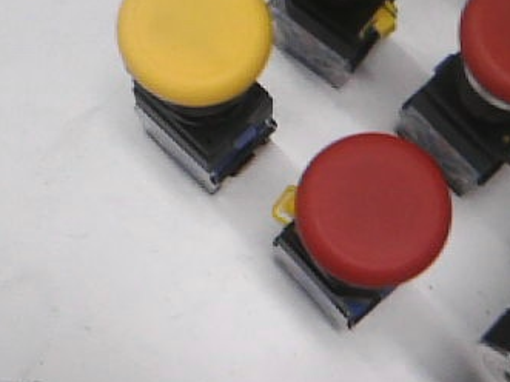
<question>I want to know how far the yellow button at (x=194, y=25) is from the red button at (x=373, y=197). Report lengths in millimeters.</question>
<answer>approximately 60 mm</answer>
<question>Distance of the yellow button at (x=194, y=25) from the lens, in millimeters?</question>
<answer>approximately 184 mm</answer>
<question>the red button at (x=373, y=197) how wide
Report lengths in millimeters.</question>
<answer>approximately 37 mm</answer>
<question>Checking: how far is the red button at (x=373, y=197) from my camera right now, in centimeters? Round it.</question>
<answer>approximately 18 cm</answer>
